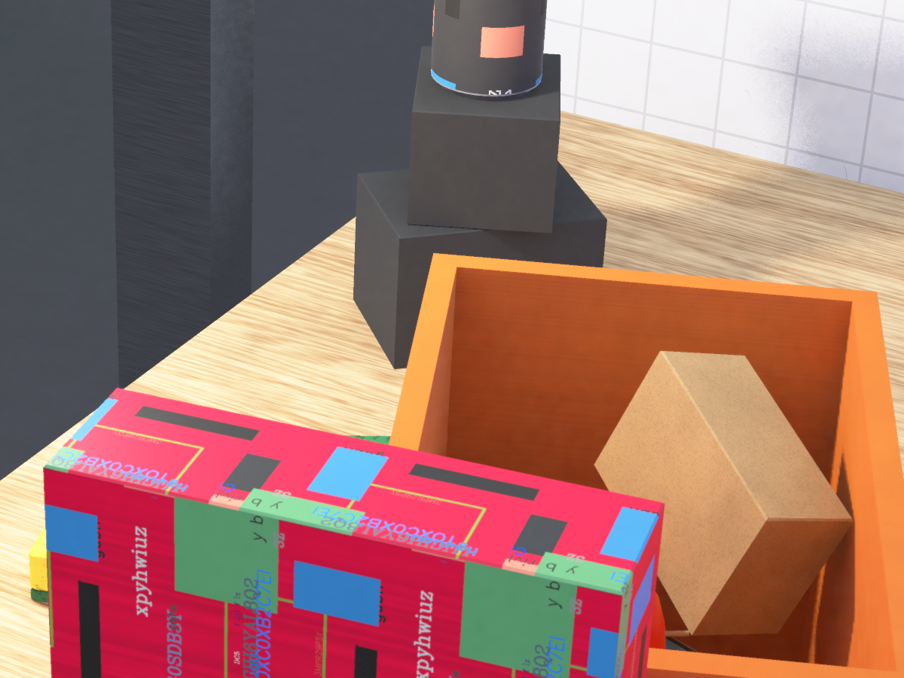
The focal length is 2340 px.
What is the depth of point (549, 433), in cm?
108.7
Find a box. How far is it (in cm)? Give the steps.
Pixel: (484, 155)
Endpoints: (411, 135), (558, 144)
Apparent span = sqrt((558 - 411)**2 + (144 - 135)**2) = 147 px
Actual span ~ 8.5 cm
Depth = focal length * actual span / apparent span = 2340 * 8.5 / 147 = 135.3 cm
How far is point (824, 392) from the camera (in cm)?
106.4
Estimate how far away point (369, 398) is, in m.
1.38
